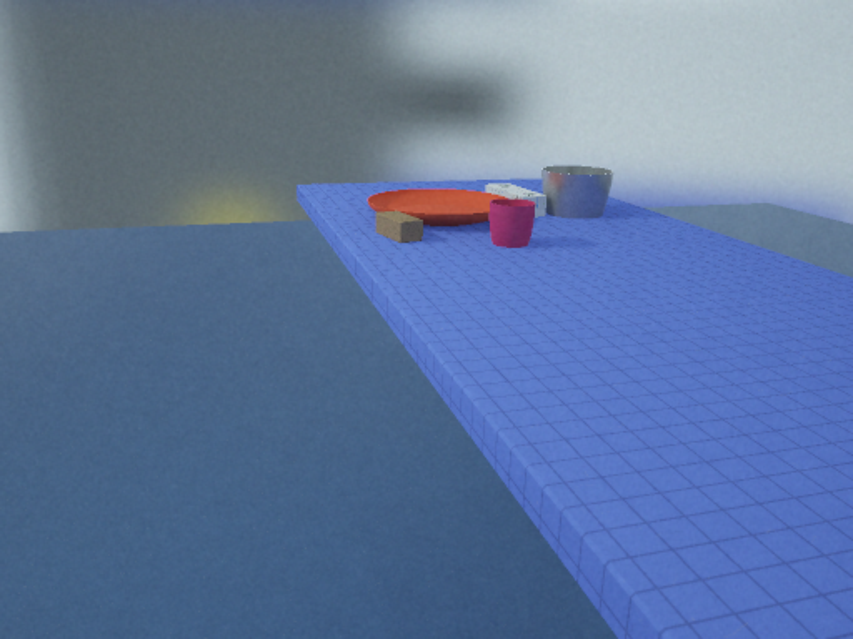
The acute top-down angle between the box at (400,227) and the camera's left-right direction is 60°.
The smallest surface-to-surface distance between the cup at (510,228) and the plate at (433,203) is 2 inches.
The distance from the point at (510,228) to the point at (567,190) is 8 inches.
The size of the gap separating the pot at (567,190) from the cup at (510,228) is 6 inches.
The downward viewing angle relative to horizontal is 19°.
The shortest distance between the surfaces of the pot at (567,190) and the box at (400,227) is 10 inches.
